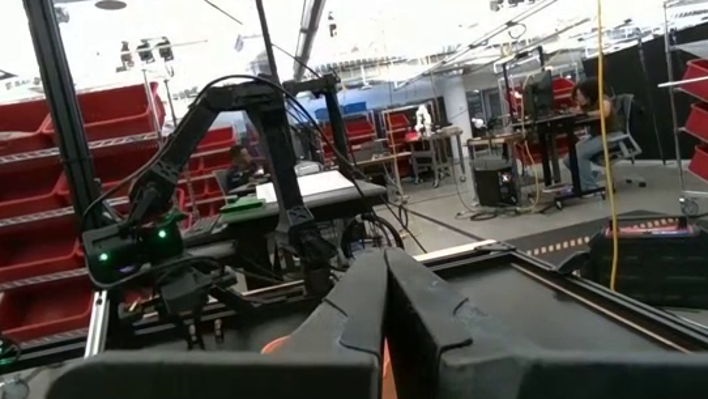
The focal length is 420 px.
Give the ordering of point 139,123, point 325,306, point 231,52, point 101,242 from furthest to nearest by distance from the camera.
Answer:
point 231,52 → point 139,123 → point 101,242 → point 325,306

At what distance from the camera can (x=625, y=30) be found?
4324 mm

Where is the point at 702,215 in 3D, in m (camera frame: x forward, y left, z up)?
(3.003, -2.433, -0.109)

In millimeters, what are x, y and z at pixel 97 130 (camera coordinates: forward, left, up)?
(1970, 1240, 334)

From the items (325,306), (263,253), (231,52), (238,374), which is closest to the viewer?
(238,374)

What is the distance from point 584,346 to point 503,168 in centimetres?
367.4

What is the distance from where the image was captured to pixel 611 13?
14.131 feet

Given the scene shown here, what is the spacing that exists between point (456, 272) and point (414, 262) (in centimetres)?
72.6

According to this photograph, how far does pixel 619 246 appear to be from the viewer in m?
2.012

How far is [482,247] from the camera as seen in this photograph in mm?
850

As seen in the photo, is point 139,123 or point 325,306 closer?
point 325,306

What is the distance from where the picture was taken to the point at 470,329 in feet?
0.213

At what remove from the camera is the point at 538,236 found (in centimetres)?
312.3

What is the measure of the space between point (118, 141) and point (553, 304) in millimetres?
2045

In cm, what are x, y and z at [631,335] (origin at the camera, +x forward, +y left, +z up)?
(50.5, -32.7, -16.0)

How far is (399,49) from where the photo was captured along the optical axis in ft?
15.301

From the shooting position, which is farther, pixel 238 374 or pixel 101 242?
pixel 101 242

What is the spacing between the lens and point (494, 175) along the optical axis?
13.206ft

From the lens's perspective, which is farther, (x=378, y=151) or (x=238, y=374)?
(x=378, y=151)

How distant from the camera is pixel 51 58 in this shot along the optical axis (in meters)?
0.623

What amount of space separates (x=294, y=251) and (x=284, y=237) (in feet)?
0.111

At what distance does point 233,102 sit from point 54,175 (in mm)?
1859

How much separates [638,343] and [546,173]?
145.10 inches
